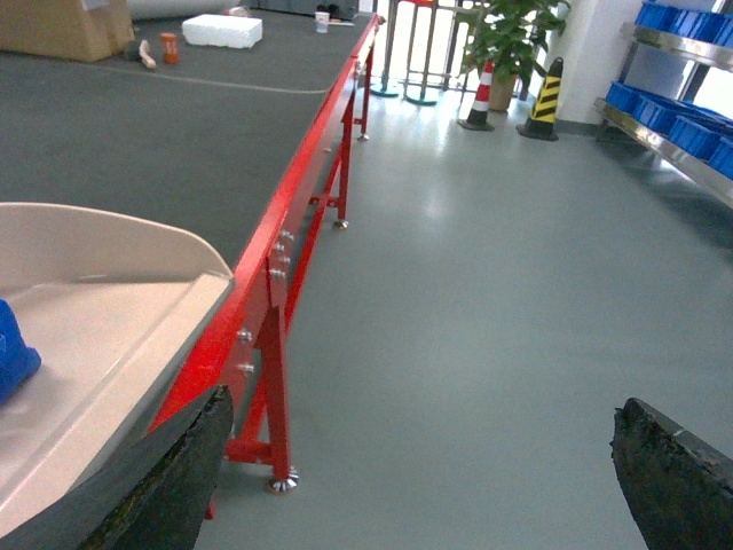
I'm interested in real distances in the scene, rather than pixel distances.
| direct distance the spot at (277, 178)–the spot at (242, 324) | 461 mm |
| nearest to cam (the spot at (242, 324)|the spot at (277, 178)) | the spot at (242, 324) |
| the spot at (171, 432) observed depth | 82 mm |
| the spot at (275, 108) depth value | 1221 mm |
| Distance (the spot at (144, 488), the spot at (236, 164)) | 908 mm |
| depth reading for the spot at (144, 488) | 72 mm |
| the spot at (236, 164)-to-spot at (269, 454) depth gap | 308 mm |
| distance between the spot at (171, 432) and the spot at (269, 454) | 1231 mm |
